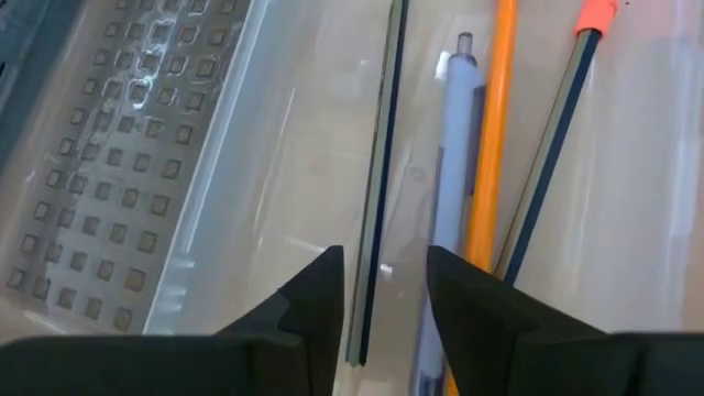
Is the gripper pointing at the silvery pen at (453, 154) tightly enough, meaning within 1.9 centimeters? No
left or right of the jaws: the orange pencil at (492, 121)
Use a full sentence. For alignment with the orange pencil at (492, 121), the direction of travel is right.
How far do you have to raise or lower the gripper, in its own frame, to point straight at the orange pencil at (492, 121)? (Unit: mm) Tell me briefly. The gripper should go 39 millimeters up.
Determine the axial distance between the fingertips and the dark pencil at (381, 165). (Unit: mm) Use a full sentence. The approach depth from the fingertips to the dark pencil at (381, 165) is about 39 millimeters.
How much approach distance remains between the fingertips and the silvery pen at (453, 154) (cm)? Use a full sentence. The forward offset of the silvery pen at (453, 154) from the gripper's fingertips along the gripper's axis is 2.5 centimeters.
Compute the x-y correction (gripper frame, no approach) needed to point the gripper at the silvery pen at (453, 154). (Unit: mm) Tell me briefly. It's 24 millimeters right and 28 millimeters up.
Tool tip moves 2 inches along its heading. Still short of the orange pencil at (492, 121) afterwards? No
